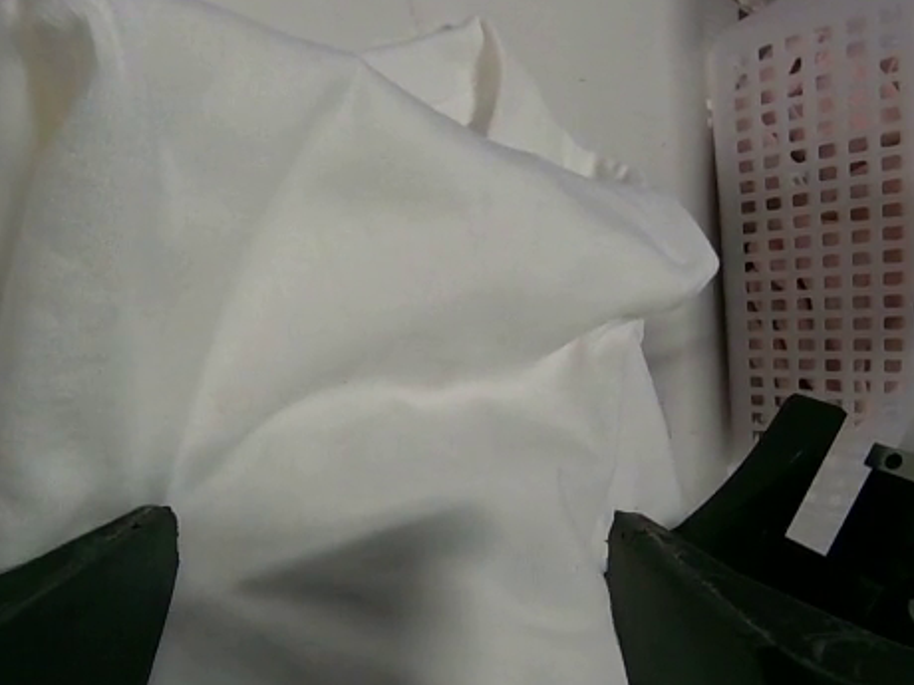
What's the left-right separation from the fingertips to the white cloth near (277, 296)? A rough figure will do.
Answer: Relative to the jaws, the side-to-side position of the white cloth near (277, 296) is 1 in to the left.
